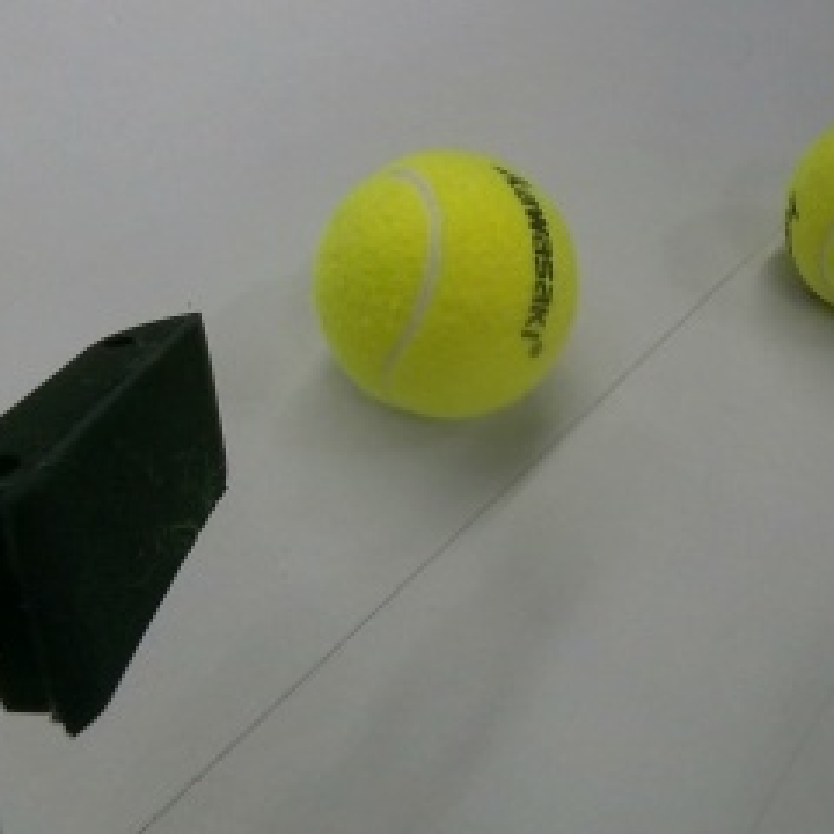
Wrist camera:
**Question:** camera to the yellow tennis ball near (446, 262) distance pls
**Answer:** 16.4cm.

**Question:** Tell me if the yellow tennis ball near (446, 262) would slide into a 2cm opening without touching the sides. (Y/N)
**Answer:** N.

